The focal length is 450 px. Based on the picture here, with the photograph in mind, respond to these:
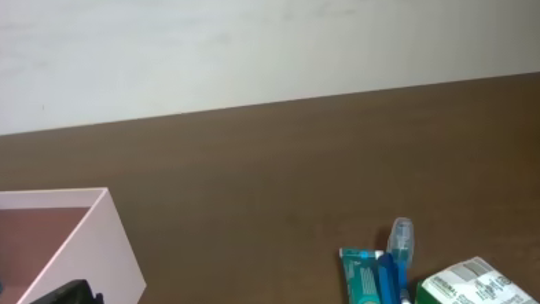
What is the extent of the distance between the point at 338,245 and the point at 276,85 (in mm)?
311

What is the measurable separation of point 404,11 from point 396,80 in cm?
9.5

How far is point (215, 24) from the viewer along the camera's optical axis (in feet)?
1.90

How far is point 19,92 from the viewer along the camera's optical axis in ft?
2.07

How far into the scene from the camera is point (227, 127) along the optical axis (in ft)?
1.92

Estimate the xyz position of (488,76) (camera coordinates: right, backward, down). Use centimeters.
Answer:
(30.9, -60.1, -10.7)

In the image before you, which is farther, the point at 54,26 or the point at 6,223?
the point at 54,26

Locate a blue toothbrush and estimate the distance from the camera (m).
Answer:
(390, 289), 0.287 m

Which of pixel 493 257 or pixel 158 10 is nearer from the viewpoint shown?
pixel 493 257

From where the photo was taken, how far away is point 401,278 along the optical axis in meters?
0.30

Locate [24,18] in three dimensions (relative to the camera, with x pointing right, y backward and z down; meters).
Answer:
(-0.307, -0.582, -0.168)

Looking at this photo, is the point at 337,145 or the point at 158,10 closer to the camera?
the point at 337,145

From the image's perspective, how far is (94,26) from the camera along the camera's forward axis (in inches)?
22.99

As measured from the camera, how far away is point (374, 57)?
592mm

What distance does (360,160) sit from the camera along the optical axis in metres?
0.47

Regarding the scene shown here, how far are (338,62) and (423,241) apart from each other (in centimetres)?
31.8

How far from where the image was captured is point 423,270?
0.32m

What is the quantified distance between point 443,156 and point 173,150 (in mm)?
311
